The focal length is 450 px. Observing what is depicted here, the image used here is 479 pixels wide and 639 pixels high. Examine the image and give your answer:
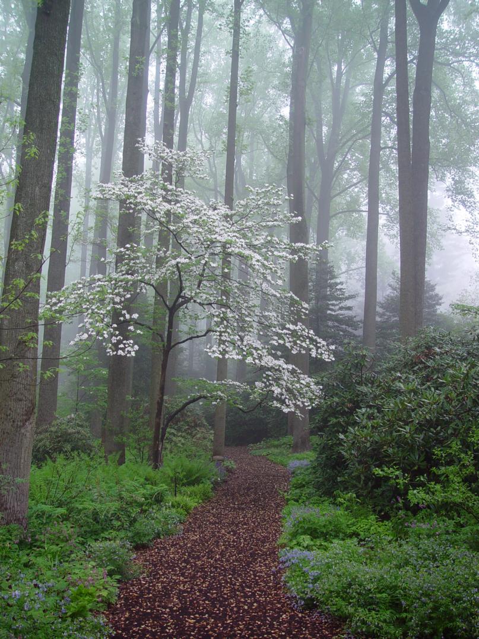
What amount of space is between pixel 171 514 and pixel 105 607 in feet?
8.10

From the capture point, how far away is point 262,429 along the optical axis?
54.2 feet

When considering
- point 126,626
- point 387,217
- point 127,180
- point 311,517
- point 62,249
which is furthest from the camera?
point 387,217

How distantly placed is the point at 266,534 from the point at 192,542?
97 centimetres

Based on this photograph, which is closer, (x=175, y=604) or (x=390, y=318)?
(x=175, y=604)

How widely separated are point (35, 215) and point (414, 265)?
8.27 meters

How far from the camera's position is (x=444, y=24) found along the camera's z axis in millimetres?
20453

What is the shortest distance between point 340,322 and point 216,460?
7712mm

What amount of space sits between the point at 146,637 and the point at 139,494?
2789 mm

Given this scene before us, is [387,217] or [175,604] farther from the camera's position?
[387,217]

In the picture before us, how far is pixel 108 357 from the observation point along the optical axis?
49.1 ft

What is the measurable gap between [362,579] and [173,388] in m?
13.8

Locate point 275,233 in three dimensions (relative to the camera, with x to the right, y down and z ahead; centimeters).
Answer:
(206, -496, 2606)

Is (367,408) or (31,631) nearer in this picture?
(31,631)

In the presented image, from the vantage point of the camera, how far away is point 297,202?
1212 cm

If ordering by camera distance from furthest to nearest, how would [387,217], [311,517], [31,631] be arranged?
1. [387,217]
2. [311,517]
3. [31,631]

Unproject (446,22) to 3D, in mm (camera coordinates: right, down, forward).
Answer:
(9064, -13010, 19781)

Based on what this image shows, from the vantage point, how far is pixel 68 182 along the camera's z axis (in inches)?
442

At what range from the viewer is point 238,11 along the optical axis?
1212cm

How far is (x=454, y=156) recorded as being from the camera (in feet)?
62.5

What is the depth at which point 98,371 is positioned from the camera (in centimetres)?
1057

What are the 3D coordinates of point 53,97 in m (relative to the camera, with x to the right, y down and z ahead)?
(-2.11, -2.52, 5.11)

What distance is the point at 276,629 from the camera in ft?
11.2
